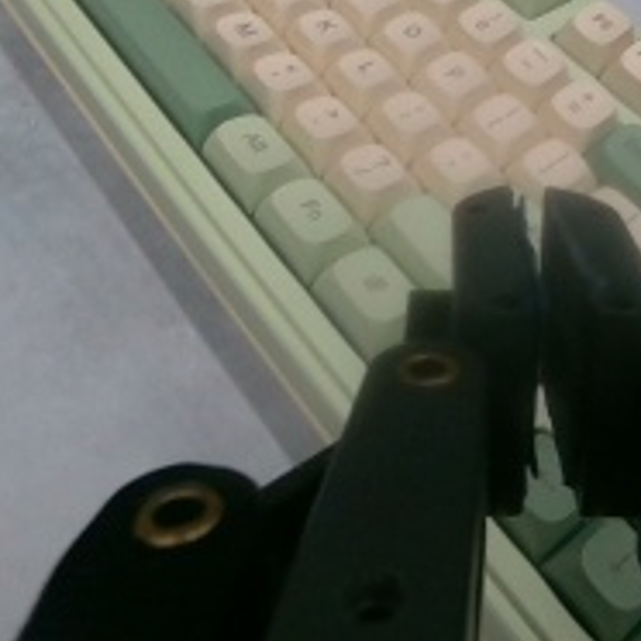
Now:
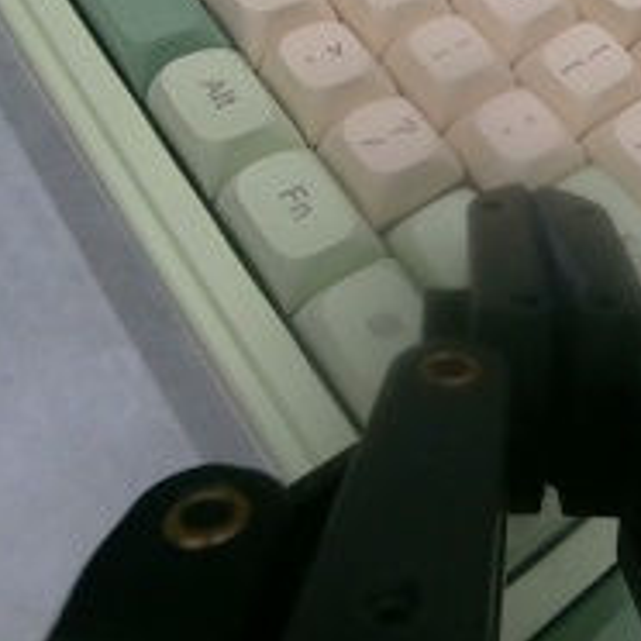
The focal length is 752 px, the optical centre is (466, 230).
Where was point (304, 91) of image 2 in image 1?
[313, 141]
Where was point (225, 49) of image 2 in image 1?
[256, 116]
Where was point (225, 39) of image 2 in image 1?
[255, 110]
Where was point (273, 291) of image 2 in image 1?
[297, 269]
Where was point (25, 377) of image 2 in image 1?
[116, 344]
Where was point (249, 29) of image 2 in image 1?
[272, 102]
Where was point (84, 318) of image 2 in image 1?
[155, 305]
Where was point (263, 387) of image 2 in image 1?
[294, 330]
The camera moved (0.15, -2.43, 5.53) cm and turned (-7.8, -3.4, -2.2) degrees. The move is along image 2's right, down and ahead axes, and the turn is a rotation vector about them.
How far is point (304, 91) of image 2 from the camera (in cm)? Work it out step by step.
Match in image 1: (313, 141)
Lens distortion: small
Without the rotation = (313, 141) rotated by (7.8, 3.4, 2.2) degrees = (361, 31)
Shift in y = 31 - 91 = -60 px
Pixels from centre = 31 - 230 = -199 px
Depth = (focal length * move down - pixels from centre * move ahead) / shift = (752 * (-2.43) - (-199) * 5.53) / (-60) = (-1827.36 - (-1100.47)) / (-60) = -726.89 / (-60) = 12.1 cm
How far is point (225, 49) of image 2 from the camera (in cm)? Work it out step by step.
Match in image 1: (256, 116)
Lens distortion: small
Without the rotation = (256, 116) rotated by (7.8, 3.4, 2.2) degrees = (304, 4)
Shift in x = 304 - 225 = 79 px
Pixels from centre = 304 - 466 = -162 px
Depth = (focal length * move right - pixels from centre * move ahead) / shift = (752 * 0.15 - (-162) * 5.53) / 79 = (112.8 - (-895.86)) / 79 = 1008.66 / 79 = 12.8 cm
